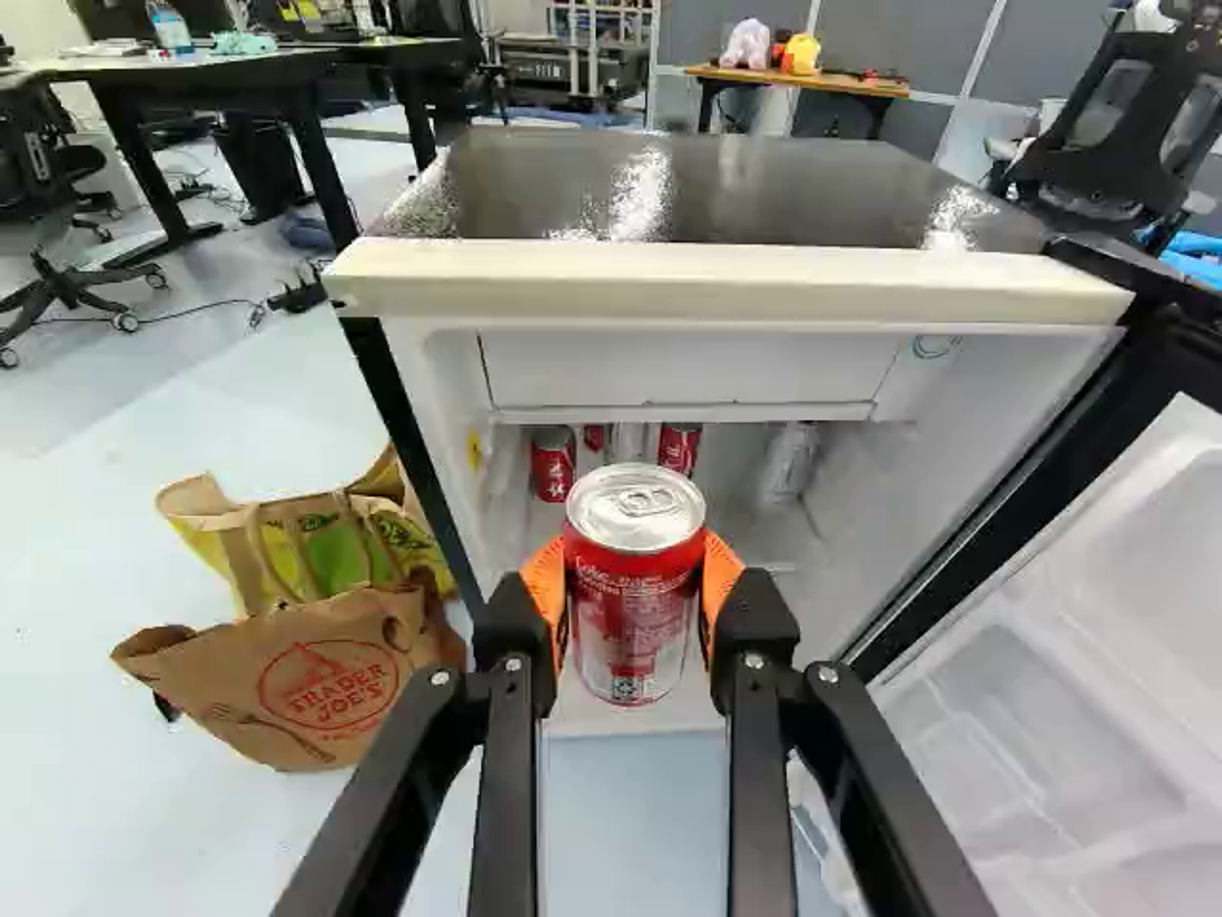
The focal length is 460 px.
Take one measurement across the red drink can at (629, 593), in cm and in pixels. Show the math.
True size ≈ 10.4 cm
Opposite edges: (624, 703), (637, 465)
Size in pixels = √((637 − 624)² + (703 − 465)²) = 238 px
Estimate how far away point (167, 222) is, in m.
2.161
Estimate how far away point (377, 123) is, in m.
4.265
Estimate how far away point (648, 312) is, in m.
0.235
